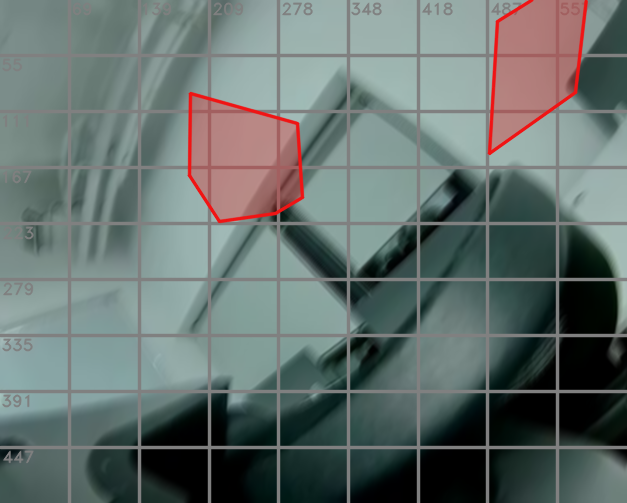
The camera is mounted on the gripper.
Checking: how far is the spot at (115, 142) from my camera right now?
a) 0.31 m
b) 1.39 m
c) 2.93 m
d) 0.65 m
b)

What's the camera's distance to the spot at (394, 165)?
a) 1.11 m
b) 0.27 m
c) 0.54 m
a)

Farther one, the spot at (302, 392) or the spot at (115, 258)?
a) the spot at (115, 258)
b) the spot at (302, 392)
a)

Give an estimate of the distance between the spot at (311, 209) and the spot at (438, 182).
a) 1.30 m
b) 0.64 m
b)

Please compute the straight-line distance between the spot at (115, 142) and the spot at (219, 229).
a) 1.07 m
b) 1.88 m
a)

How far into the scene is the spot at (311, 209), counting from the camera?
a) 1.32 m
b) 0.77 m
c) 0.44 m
a)

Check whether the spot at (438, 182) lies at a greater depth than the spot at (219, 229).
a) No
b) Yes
a)

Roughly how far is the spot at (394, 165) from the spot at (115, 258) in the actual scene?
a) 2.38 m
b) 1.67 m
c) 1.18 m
a)

